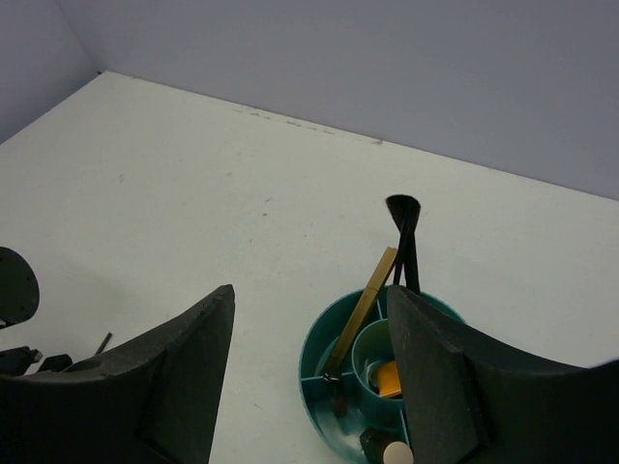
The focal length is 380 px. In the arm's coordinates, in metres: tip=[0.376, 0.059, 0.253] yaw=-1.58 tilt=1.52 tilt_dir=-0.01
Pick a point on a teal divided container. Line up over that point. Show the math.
Teal divided container: pixel (323, 358)
Spot straight below the gripper: (340, 433)
Gap right in the image ~ -0.011 m
Gap up in the image ~ 0.057 m
Image right, in the arm's axes = (cos(yaw), sin(yaw)) = (cos(-1.58), sin(-1.58)) = (-0.009, -1.000)
Image up, in the arm's axes = (-sin(yaw), cos(yaw)) = (1.000, -0.009)
Move = gap right * image right + gap up * image up = -0.011 * (-0.009, -1.000) + 0.057 * (1.000, -0.009) = (0.057, 0.010) m
Goal = tip + move = (0.376, 0.059) + (0.057, 0.010) = (0.433, 0.069) m
Distance to move = sqrt(0.057**2 + 0.010**2) = 0.058 m
Lined up before the move (within 0.02 m)? 0.058 >= 0.02, so no
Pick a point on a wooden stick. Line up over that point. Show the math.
Wooden stick: pixel (363, 309)
Spot straight below the gripper: (340, 433)
Gap right in the image ~ 0.028 m
Gap up in the image ~ 0.083 m
Image right, in the arm's axes = (cos(yaw), sin(yaw)) = (cos(-1.58), sin(-1.58)) = (-0.009, -1.000)
Image up, in the arm's axes = (-sin(yaw), cos(yaw)) = (1.000, -0.009)
Move = gap right * image right + gap up * image up = 0.028 * (-0.009, -1.000) + 0.083 * (1.000, -0.009) = (0.083, -0.029) m
Goal = tip + move = (0.376, 0.059) + (0.083, -0.029) = (0.459, 0.030) m
Distance to move = sqrt(0.083**2 + (-0.029)**2) = 0.088 m
Lined up before the move (within 0.02 m)? 0.088 >= 0.02, so no
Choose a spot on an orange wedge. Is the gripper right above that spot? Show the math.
Orange wedge: pixel (389, 378)
Spot straight below the gripper: (340, 433)
Gap right in the image ~ 0.042 m
Gap up in the image ~ 0.016 m
Image right, in the arm's axes = (cos(yaw), sin(yaw)) = (cos(-1.58), sin(-1.58)) = (-0.009, -1.000)
Image up, in the arm's axes = (-sin(yaw), cos(yaw)) = (1.000, -0.009)
Move = gap right * image right + gap up * image up = 0.042 * (-0.009, -1.000) + 0.016 * (1.000, -0.009) = (0.016, -0.042) m
Goal = tip + move = (0.376, 0.059) + (0.016, -0.042) = (0.392, 0.017) m
Distance to move = sqrt(0.016**2 + (-0.042)**2) = 0.045 m
Lined up (within 0.02 m)? 0.045 >= 0.02, so no
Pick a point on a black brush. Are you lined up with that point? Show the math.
Black brush: pixel (404, 242)
Spot straight below the gripper: (340, 433)
Gap right in the image ~ 0.066 m
Gap up in the image ~ 0.116 m
Image right, in the arm's axes = (cos(yaw), sin(yaw)) = (cos(-1.58), sin(-1.58)) = (-0.009, -1.000)
Image up, in the arm's axes = (-sin(yaw), cos(yaw)) = (1.000, -0.009)
Move = gap right * image right + gap up * image up = 0.066 * (-0.009, -1.000) + 0.116 * (1.000, -0.009) = (0.115, -0.067) m
Goal = tip + move = (0.376, 0.059) + (0.115, -0.067) = (0.491, -0.008) m
Distance to move = sqrt(0.115**2 + (-0.067)**2) = 0.133 m
Lined up (within 0.02 m)? 0.133 >= 0.02, so no
